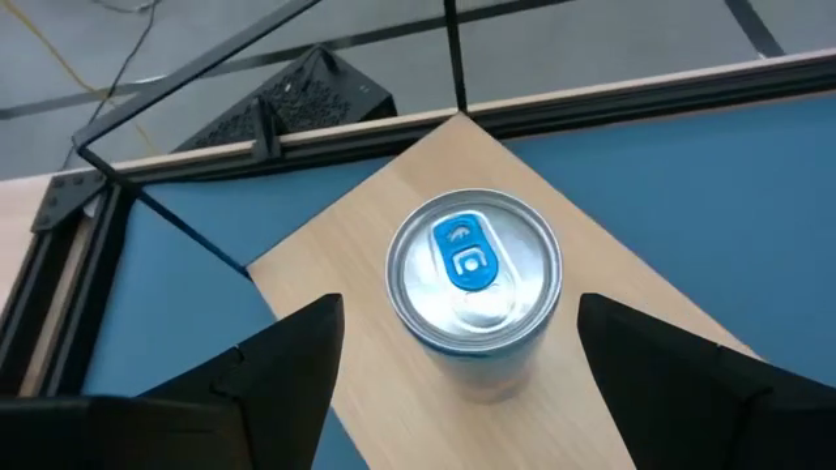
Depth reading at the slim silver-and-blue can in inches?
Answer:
5.3 inches
